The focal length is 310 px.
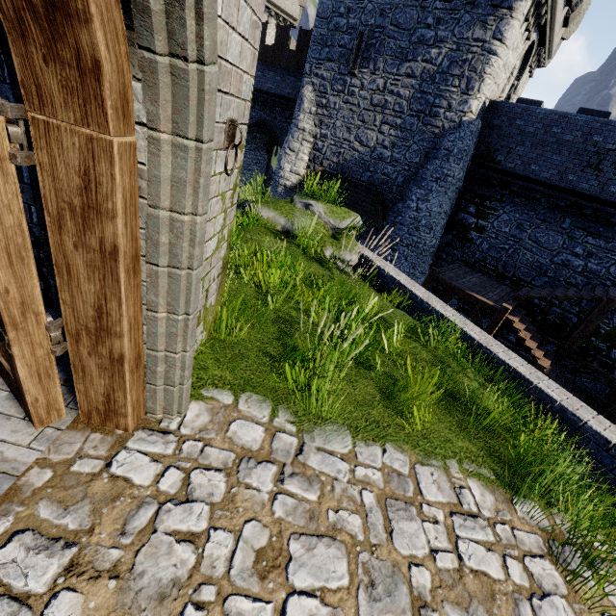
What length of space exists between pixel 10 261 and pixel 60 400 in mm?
1186

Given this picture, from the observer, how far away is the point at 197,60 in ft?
4.60

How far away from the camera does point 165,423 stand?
267 cm

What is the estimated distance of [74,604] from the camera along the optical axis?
5.46 feet

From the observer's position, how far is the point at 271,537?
2.17 metres

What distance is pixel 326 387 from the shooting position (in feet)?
11.6

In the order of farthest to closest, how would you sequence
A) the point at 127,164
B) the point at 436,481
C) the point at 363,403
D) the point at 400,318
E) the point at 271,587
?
the point at 400,318 → the point at 363,403 → the point at 436,481 → the point at 271,587 → the point at 127,164

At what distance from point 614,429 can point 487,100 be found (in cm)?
1526

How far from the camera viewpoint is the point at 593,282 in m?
13.5

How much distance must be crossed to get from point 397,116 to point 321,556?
1793 centimetres

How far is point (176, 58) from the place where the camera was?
1375 mm

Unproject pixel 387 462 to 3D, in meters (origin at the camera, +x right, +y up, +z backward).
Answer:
(0.76, -1.48, -2.95)

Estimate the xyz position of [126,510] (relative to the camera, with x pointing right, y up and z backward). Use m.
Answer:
(-1.22, -1.37, -2.08)

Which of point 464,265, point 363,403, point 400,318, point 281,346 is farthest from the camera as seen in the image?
point 464,265

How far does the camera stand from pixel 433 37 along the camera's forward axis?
13641 millimetres

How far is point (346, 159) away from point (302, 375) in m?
17.0

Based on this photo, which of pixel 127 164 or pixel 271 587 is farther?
pixel 271 587

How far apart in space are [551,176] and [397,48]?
30.1 ft

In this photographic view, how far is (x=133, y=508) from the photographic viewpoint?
2096 millimetres

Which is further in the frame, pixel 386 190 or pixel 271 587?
pixel 386 190

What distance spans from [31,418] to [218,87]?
107 inches

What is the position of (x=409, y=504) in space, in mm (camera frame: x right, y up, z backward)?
(874, -1695, -2652)

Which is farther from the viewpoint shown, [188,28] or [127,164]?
[127,164]
